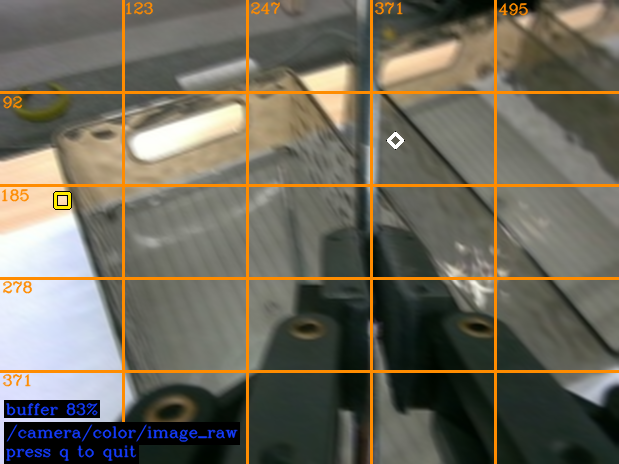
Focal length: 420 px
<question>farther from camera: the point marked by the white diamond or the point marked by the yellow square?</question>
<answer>the point marked by the yellow square</answer>
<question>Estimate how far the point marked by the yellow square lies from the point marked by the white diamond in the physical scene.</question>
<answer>261 millimetres</answer>
